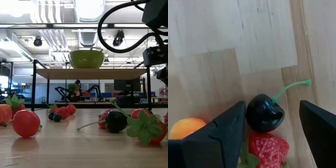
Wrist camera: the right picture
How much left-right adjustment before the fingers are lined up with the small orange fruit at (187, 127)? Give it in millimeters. 60mm to the left
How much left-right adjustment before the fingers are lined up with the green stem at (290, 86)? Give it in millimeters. 12mm to the right
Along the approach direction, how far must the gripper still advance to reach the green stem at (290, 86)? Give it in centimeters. Roughly 1.3cm
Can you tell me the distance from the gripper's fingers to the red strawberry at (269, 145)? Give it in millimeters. Roughly 24mm
